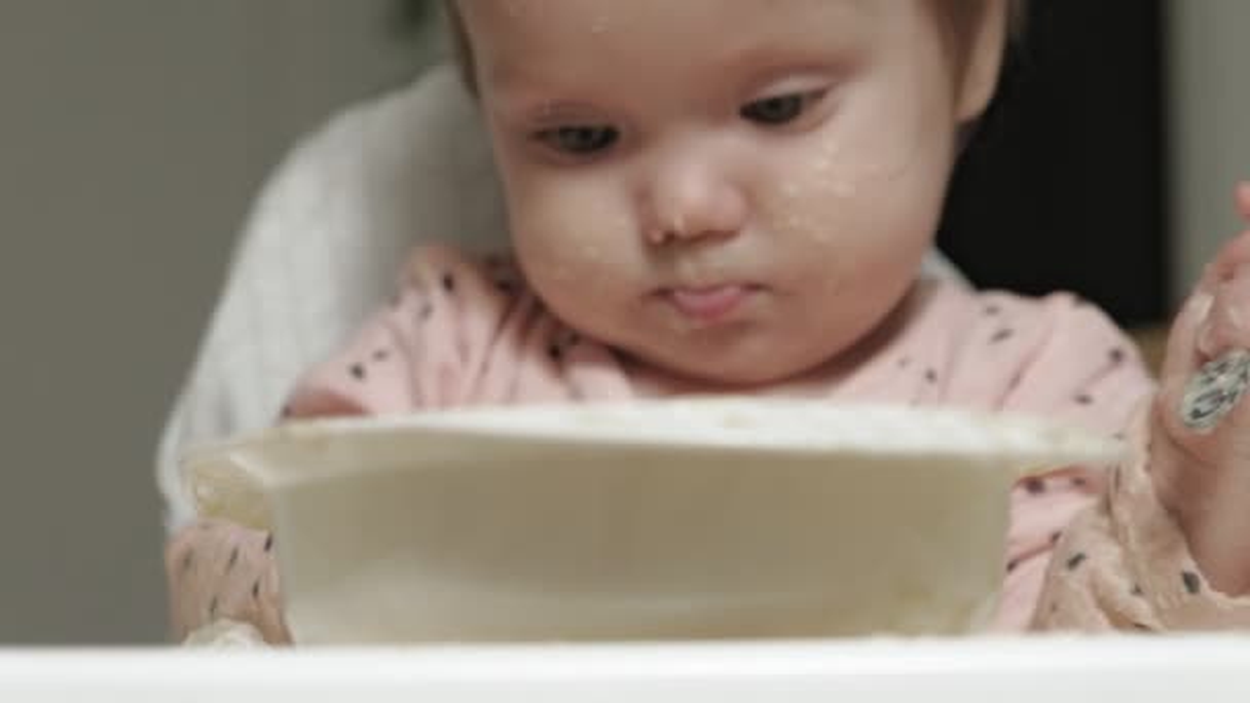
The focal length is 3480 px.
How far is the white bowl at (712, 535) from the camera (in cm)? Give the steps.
Edge pixels: (189, 459), (1113, 459)
Actual span ≈ 17.4 cm
Span in pixels = 1113 − 189 = 924 px
Depth = focal length × actual span / span in pixels = 3480 × 17.4 / 924 = 65.5 cm
